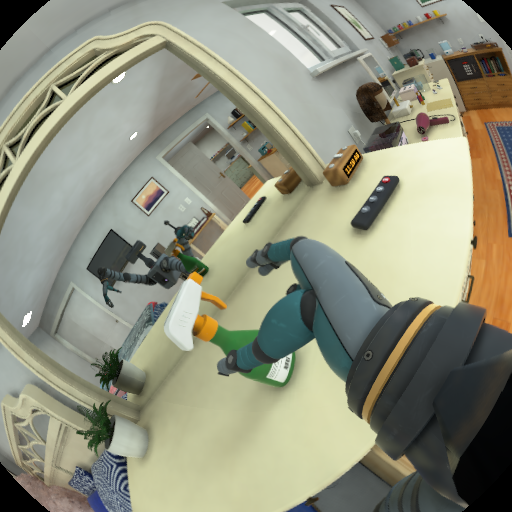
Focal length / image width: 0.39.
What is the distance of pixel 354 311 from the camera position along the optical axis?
0.239 feet

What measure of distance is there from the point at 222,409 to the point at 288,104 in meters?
1.070

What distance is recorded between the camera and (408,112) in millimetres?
771

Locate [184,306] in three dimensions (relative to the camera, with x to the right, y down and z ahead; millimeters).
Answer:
(-86, 61, 222)

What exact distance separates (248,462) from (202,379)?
273 millimetres

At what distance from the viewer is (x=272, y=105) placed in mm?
536

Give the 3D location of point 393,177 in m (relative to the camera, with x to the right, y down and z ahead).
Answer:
(0.329, -0.188, 0.368)

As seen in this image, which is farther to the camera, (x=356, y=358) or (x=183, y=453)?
(x=183, y=453)

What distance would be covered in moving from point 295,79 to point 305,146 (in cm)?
45.9

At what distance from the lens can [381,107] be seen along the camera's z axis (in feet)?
2.205

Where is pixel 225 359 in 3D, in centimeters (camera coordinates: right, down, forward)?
(-2.5, 8.4, 14.4)

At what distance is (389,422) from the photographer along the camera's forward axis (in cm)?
3.3

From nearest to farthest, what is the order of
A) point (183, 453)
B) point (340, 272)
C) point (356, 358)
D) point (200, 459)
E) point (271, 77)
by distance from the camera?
point (356, 358), point (340, 272), point (200, 459), point (183, 453), point (271, 77)

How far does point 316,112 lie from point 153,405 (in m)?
1.419

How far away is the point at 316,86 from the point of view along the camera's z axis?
0.726 meters

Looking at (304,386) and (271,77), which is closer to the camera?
(304,386)

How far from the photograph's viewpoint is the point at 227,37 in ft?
1.637

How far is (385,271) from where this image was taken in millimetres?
286

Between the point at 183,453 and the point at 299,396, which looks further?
the point at 183,453

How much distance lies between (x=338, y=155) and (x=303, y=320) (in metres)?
0.622

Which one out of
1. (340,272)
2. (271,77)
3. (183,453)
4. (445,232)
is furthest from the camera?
(271,77)

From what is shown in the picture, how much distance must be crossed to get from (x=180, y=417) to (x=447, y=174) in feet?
2.897

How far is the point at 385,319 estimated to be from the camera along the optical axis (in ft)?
0.200
